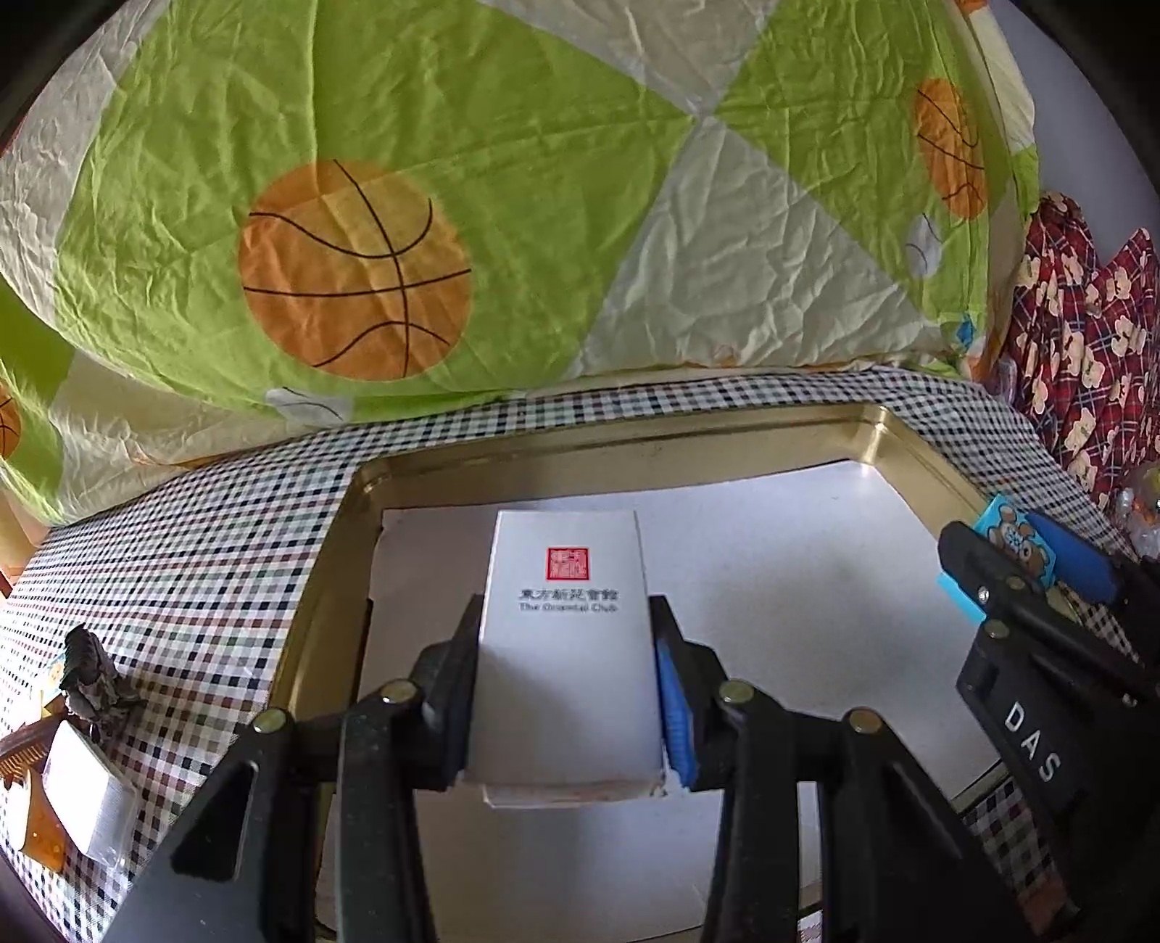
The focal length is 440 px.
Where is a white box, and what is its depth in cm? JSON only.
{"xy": [565, 653], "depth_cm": 9.4}
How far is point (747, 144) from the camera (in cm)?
21.4
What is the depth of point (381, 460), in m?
0.195
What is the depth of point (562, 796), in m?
0.076
